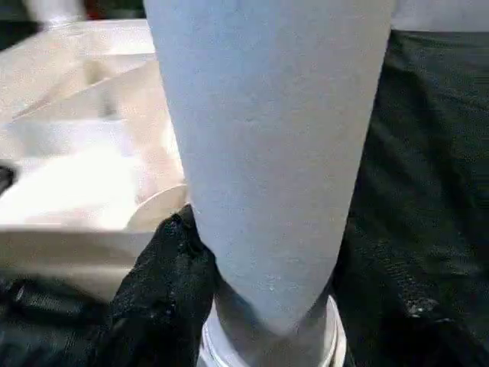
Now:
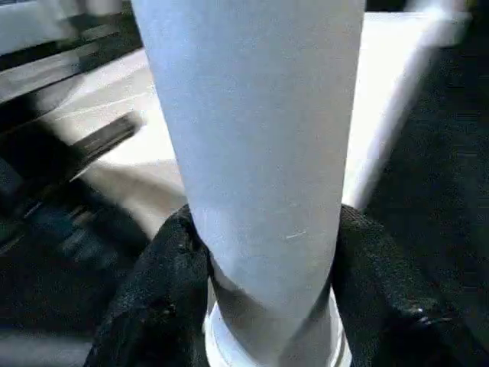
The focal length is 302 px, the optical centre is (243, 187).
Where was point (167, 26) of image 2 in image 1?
moved
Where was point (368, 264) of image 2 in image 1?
on the gripper
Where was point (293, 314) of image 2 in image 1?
moved
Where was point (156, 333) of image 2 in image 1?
on the gripper
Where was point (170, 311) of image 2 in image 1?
on the gripper
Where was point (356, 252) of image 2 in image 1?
on the gripper
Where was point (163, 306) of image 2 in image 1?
on the gripper
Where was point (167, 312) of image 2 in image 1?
on the gripper
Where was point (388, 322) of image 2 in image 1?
on the gripper
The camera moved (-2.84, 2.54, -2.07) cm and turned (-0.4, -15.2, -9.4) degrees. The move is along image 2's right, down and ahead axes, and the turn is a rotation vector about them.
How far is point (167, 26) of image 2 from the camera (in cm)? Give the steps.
In image 1: it moved, so can't triangulate
Depth by eye: about 4.8 cm
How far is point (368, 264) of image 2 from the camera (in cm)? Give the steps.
In image 1: it moves with the camera, so can't triangulate
Depth by eye: about 7.3 cm
